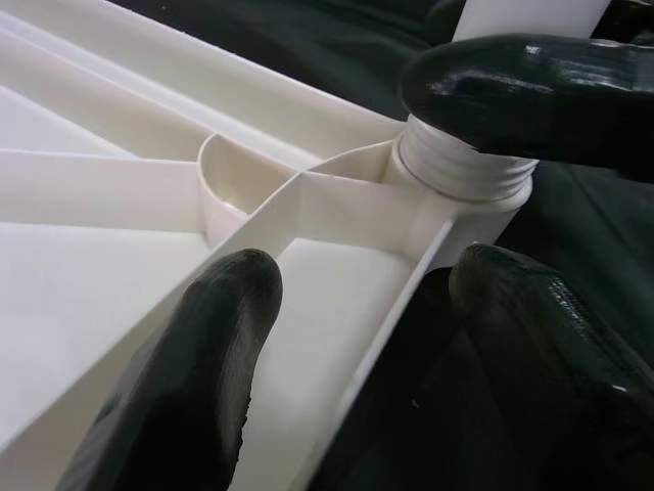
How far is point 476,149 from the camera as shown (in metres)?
0.104

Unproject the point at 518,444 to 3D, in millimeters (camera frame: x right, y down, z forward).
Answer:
(35, 37, 76)

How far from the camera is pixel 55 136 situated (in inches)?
7.46

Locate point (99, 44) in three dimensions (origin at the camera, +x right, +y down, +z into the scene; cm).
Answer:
(-11.4, -9.8, 20.1)

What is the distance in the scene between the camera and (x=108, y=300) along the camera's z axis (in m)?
0.138

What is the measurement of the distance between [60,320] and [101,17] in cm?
14.8

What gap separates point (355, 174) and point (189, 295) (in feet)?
0.321

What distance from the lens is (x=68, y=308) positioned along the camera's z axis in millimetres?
134

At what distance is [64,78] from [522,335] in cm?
21.7

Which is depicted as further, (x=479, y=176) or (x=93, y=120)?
(x=93, y=120)

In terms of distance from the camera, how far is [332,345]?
12.6cm

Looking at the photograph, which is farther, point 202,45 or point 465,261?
point 202,45

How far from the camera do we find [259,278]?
8.5 cm

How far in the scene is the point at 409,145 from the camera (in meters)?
0.140

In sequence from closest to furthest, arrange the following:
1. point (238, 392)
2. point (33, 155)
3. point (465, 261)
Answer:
1. point (238, 392)
2. point (465, 261)
3. point (33, 155)

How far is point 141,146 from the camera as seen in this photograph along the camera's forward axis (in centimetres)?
18.5

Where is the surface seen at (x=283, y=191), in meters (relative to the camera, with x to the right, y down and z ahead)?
(-0.016, -0.017, 0.138)

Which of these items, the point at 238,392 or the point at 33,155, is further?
the point at 33,155

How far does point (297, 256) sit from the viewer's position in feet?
0.503

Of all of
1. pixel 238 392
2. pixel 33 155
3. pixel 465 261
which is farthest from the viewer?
pixel 33 155

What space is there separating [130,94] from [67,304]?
0.311ft

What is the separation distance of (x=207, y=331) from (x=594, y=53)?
0.098 m

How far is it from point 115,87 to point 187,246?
0.083m
